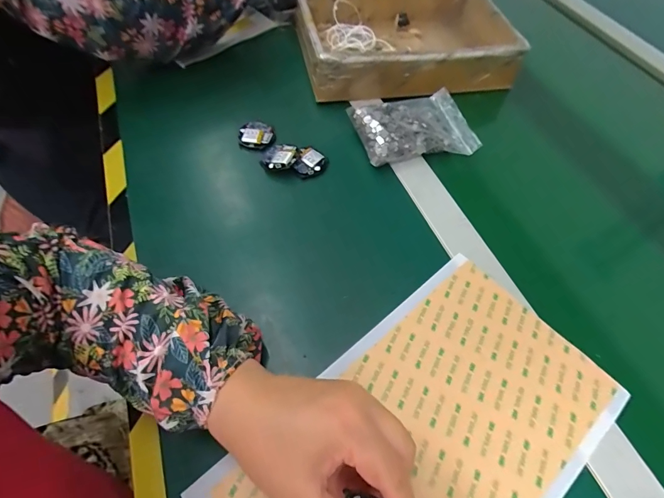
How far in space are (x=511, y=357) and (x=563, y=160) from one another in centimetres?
35.0

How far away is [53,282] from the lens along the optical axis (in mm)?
253

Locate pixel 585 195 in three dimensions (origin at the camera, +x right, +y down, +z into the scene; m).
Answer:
(0.359, -0.076, 0.529)

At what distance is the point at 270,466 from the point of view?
20.7cm

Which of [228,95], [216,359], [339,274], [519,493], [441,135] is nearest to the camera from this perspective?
[216,359]

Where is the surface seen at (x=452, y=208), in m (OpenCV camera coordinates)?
(0.128, -0.043, 0.394)

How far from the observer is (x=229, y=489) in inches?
10.18

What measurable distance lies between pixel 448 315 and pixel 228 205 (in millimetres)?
265

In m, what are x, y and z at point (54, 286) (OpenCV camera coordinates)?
(-0.189, 0.026, 0.252)

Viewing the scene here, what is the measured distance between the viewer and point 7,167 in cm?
62.8

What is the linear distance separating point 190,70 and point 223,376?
0.488 metres

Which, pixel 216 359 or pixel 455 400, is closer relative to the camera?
pixel 216 359

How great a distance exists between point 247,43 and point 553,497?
65.3 centimetres

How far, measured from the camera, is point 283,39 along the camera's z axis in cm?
58.7

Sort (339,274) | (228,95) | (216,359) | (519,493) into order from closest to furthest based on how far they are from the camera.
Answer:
1. (216,359)
2. (519,493)
3. (339,274)
4. (228,95)

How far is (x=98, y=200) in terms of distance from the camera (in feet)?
2.216

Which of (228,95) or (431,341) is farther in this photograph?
(228,95)

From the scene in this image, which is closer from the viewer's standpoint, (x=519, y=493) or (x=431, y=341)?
(x=519, y=493)

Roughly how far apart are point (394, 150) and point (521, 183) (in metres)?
0.222

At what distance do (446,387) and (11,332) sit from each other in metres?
0.297

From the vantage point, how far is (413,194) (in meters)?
0.411

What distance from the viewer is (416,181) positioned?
41.4 centimetres

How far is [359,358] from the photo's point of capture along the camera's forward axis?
30.8 cm
